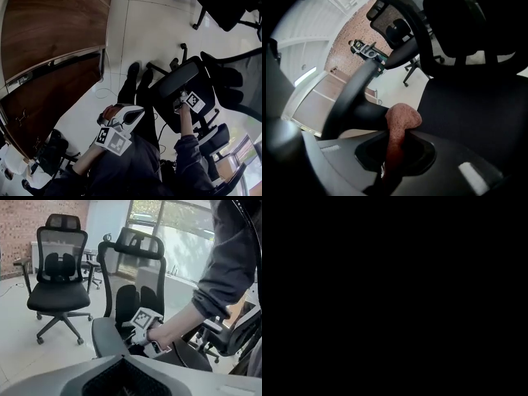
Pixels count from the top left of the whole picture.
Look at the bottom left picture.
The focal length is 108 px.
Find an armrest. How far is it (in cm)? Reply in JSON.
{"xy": [105, 338], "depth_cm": 30.4}
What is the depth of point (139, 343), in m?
0.33
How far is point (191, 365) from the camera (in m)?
0.45
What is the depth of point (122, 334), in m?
0.68
